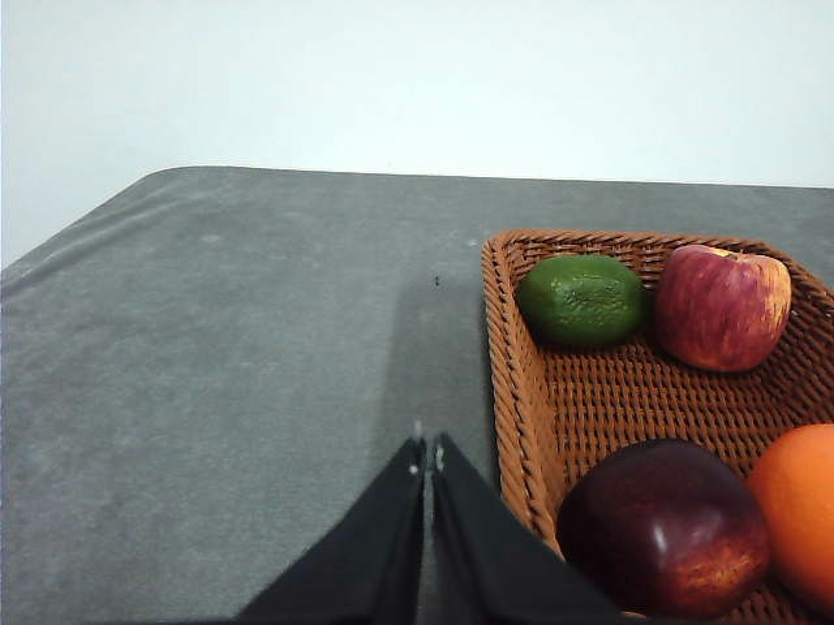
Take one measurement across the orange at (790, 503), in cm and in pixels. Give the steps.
Actual span ≈ 5.9 cm
Endpoints: (790, 431), (790, 587)
Span in pixels = 587 - 431 = 156 px
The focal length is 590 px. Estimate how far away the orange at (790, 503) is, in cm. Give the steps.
Depth = focal length · actual span / span in pixels = 590 · 5.9 / 156 = 22.3 cm
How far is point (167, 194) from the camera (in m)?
0.66
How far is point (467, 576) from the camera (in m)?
0.08
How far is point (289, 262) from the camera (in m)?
0.51
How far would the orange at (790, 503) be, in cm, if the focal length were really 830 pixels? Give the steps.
Depth = focal length · actual span / span in pixels = 830 · 5.9 / 156 = 31.4 cm
